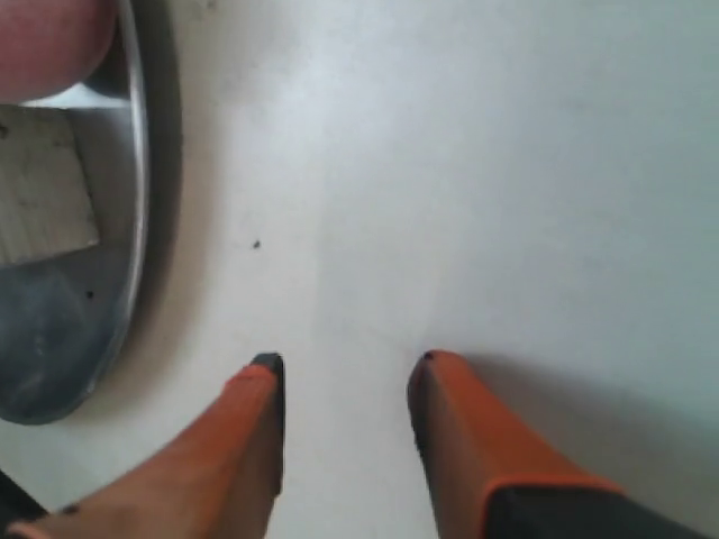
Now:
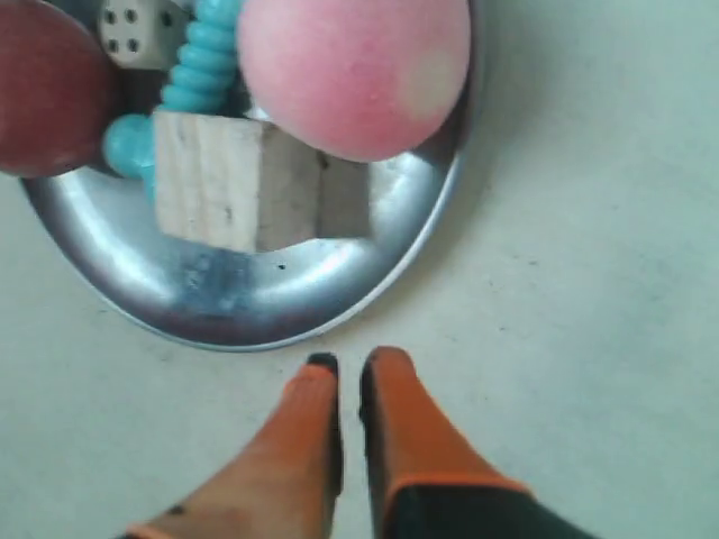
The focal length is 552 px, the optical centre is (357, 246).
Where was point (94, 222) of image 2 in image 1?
out of view
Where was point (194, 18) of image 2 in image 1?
out of view
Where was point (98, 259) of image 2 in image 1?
out of view
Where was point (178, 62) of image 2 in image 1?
out of view
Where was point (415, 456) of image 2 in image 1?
on the gripper
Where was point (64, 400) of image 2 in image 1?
out of view
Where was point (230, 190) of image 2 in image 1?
out of view
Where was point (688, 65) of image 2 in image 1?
out of view
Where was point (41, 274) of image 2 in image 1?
out of view
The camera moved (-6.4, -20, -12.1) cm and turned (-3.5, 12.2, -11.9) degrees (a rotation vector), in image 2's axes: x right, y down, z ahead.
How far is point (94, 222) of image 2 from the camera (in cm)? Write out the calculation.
Same point in image 1: out of view, so can't triangulate
Depth by eye ≈ 30.5 cm
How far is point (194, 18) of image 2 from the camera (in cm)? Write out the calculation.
Same point in image 1: out of view, so can't triangulate
Depth by eye ≈ 25.4 cm
